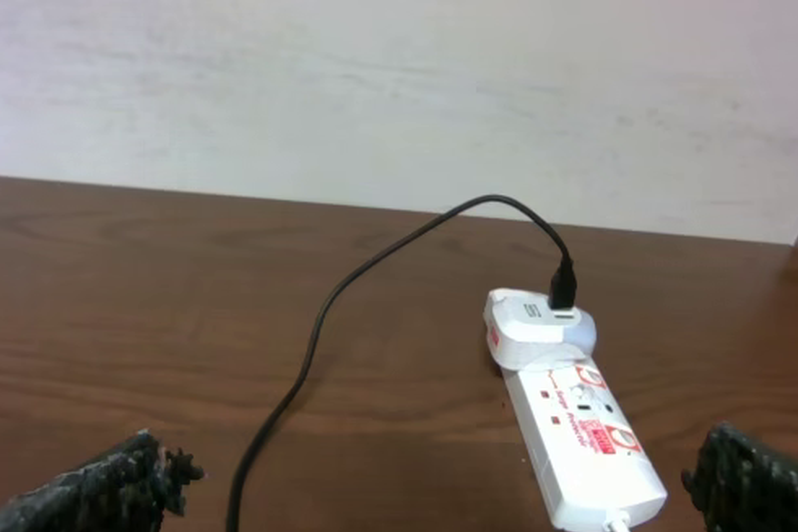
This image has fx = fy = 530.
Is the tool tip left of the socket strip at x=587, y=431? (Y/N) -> Y
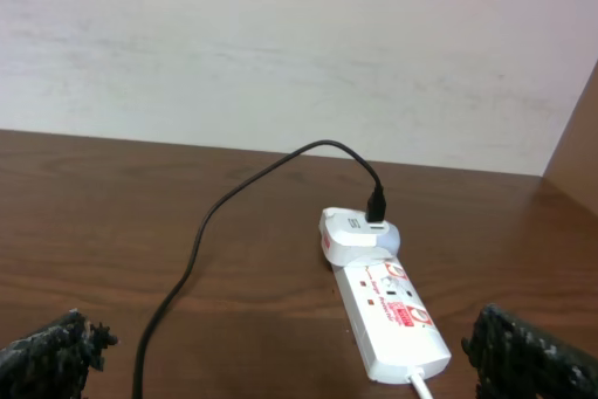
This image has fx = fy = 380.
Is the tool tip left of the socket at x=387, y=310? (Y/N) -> Y
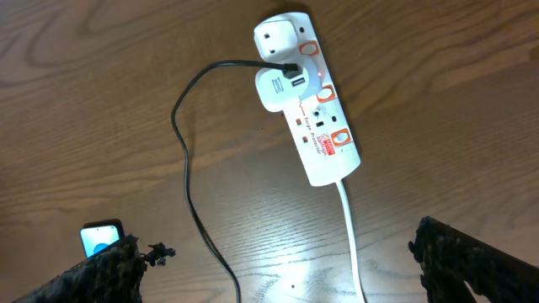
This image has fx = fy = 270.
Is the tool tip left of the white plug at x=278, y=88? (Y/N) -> Y
